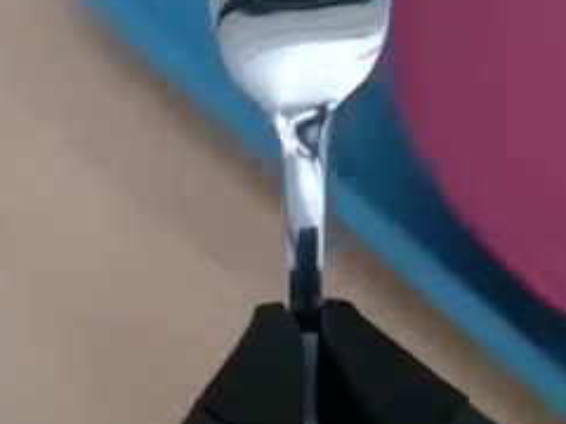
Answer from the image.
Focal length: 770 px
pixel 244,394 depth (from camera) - 74 mm
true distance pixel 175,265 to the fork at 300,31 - 152 mm
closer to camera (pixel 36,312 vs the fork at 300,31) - The fork at 300,31
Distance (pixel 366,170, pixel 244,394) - 186 mm
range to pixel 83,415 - 227 mm
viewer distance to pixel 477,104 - 245 mm
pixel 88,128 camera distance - 244 mm
